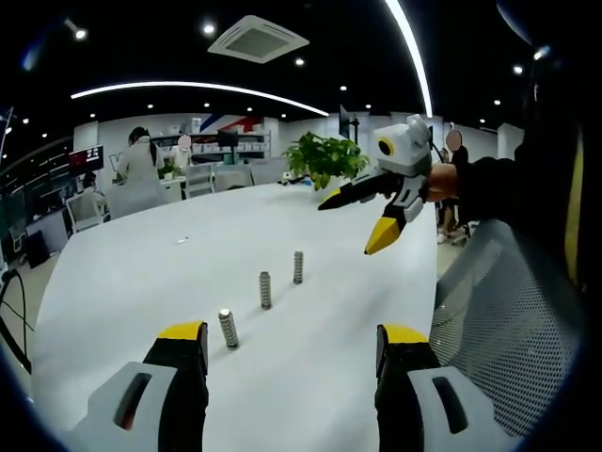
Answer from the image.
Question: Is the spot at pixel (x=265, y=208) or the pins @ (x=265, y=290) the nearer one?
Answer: the pins @ (x=265, y=290)

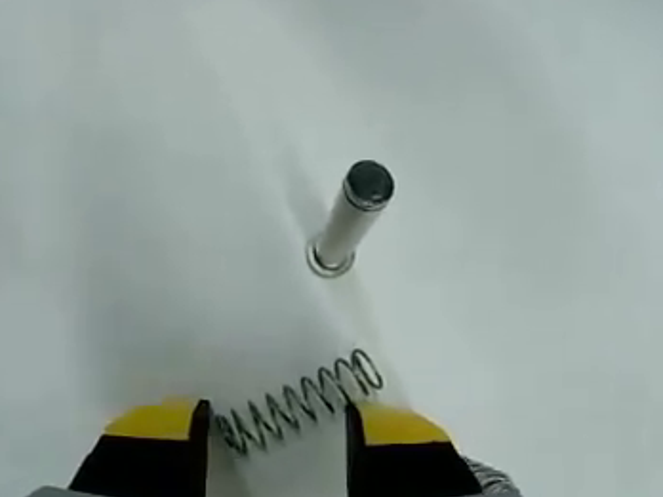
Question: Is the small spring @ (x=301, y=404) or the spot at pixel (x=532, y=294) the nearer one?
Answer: the small spring @ (x=301, y=404)

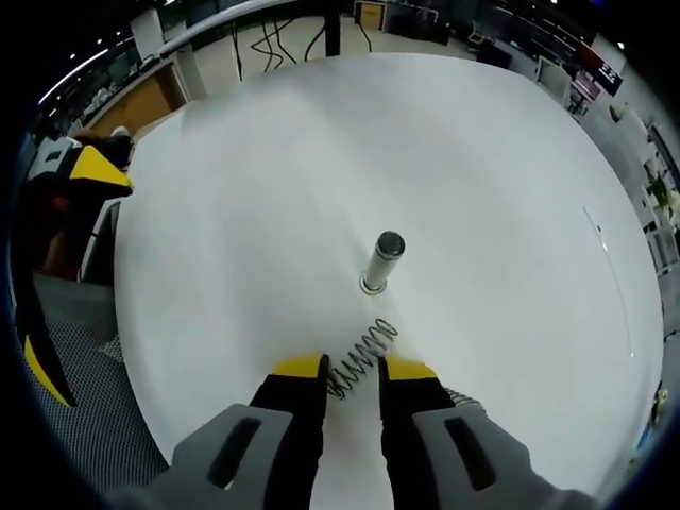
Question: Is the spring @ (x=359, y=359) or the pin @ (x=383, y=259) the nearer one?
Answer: the pin

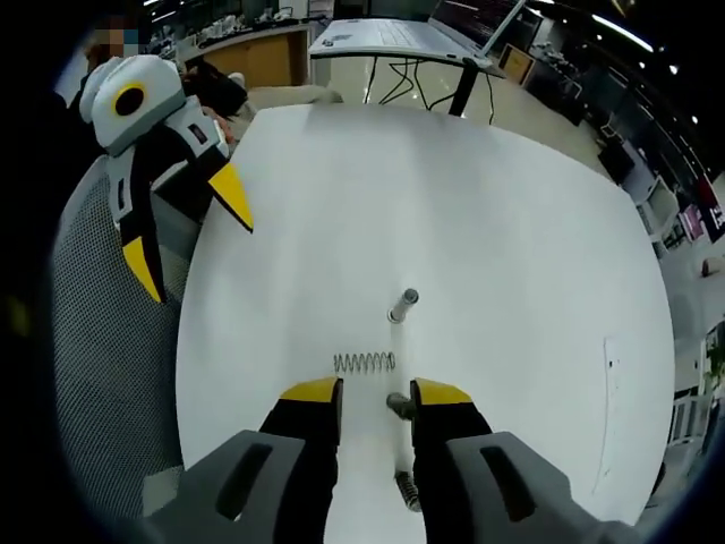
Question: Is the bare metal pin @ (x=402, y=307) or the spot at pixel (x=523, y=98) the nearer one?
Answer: the bare metal pin @ (x=402, y=307)

